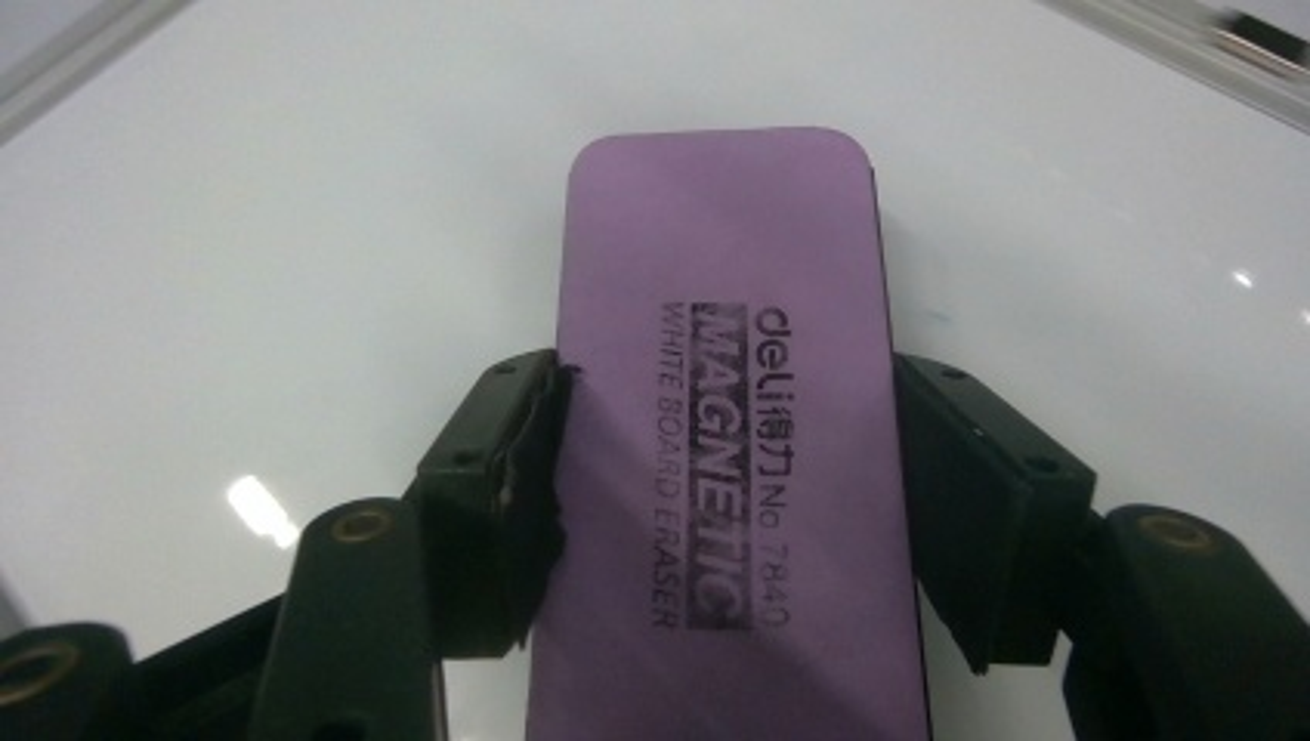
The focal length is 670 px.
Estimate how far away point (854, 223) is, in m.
0.09
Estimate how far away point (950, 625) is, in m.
0.08
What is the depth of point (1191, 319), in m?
0.12
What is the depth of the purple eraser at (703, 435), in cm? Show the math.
Actual size ~ 4.0 cm
Edges: (566, 435), (894, 435)
Size in pixels = 894 - 566 = 328 px
Distance from the camera = focal length * actual size / size in pixels = 670 * 4.0 / 328 = 8.2 cm
